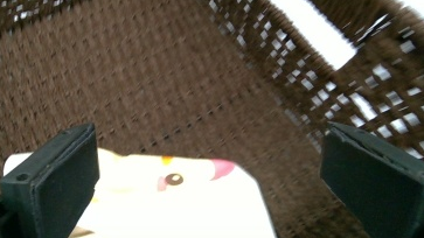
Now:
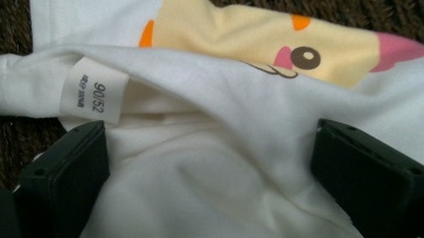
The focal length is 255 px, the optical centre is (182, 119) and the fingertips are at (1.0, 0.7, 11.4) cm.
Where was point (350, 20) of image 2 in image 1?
[202, 150]
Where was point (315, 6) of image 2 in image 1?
[181, 145]
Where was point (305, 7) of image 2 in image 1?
[175, 146]
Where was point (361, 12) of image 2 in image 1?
[206, 144]
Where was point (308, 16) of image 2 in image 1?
[172, 155]
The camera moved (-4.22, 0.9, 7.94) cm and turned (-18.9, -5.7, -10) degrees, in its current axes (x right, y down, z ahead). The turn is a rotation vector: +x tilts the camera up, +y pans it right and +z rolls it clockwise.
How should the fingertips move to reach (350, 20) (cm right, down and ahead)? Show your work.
Match in image 1: (202, 150)
Lens distortion: small
With the camera's turn undone = (202, 150) rotated by (18.9, 5.7, 10) degrees = (230, 71)
Shift in x = 230 - 350 = -120 px
Pixels from centre = 230 - 182 = 48 px
Depth = (focal length · move right - pixels from centre · move ahead) / shift = (255 · (-4.22) - 48 · 7.94) / (-120) = (-1076.1 - 381.12) / (-120) = -1457.22 / (-120) = 12.1 cm
Right of the camera ≈ 8.1 cm
Down from the camera ≈ -4.8 cm
Offset = (right, down, depth) - fingertips = (8.1, -4.8, 12.1) - (1.0, 0.7, 11.4) = (7.1, -5.5, 0.7) cm
Between the fingers? no
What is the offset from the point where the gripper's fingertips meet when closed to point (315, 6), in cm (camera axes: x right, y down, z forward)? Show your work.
Match in image 1: (181, 145)
Lens distortion: small
With the camera's turn undone = (181, 145) rotated by (18.9, 5.7, 10) degrees = (210, 62)
Shift in x = 210 - 315 = -105 px
Pixels from centre = 210 - 182 = 28 px
Depth = (focal length · move right - pixels from centre · move ahead) / shift = (255 · (-4.22) - 28 · 7.94) / (-105) = (-1076.1 - 222.32) / (-105) = -1298.42 / (-105) = 12.4 cm
Right of the camera ≈ 6.6 cm
Down from the camera ≈ -5.6 cm
Offset = (right, down, depth) - fingertips = (6.6, -5.6, 12.4) - (1.0, 0.7, 11.4) = (5.6, -6.3, 1.0) cm
Between the fingers? no
